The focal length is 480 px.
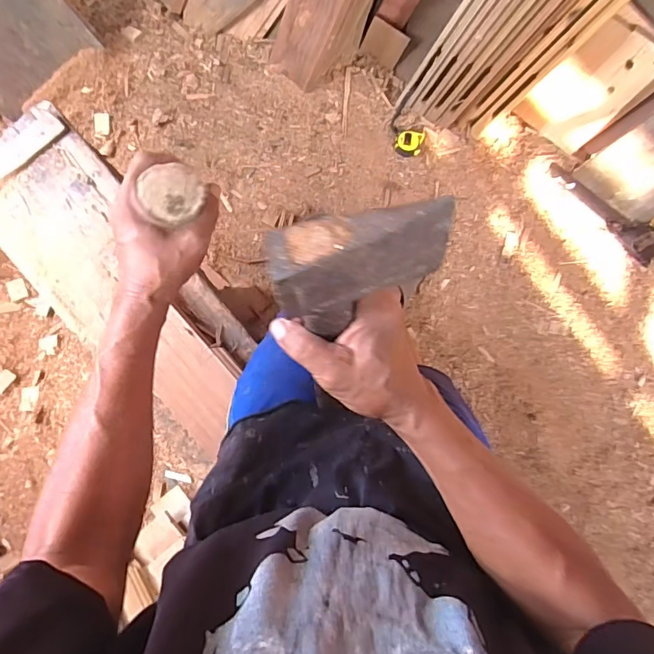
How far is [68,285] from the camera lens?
636 mm

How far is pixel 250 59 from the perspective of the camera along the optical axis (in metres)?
1.17

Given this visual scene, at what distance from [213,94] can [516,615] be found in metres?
1.20

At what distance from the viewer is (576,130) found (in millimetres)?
1223

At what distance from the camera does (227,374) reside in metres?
0.62

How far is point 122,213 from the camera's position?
0.39 metres

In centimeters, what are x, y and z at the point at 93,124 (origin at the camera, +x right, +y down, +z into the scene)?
(-56.5, -49.2, 110.8)

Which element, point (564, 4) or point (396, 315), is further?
point (564, 4)

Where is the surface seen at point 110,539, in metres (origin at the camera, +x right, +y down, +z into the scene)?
(-0.169, 0.165, 0.369)

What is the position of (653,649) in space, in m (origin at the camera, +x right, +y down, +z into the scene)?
(0.196, 0.194, 0.312)

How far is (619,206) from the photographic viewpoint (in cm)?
124.5

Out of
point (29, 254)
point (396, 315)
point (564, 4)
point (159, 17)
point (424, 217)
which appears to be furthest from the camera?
point (159, 17)

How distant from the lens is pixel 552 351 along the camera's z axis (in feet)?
4.16

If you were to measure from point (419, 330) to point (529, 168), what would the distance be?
519 millimetres

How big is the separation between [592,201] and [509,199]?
237 mm

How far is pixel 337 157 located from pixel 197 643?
1.12 m

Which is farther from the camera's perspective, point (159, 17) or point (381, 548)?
point (159, 17)

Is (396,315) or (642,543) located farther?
(642,543)

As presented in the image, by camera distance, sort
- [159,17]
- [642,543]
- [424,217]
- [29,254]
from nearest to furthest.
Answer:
1. [424,217]
2. [29,254]
3. [159,17]
4. [642,543]

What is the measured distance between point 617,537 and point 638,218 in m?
0.81

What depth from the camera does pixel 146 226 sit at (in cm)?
38.4

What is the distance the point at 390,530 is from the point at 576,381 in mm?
1058

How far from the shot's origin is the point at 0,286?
1.01 metres
